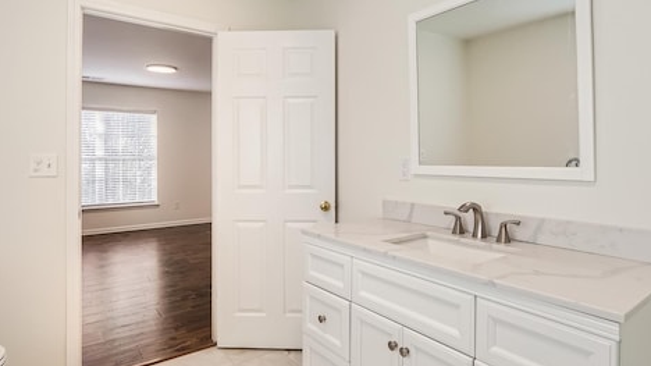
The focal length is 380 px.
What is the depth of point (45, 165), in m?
1.97
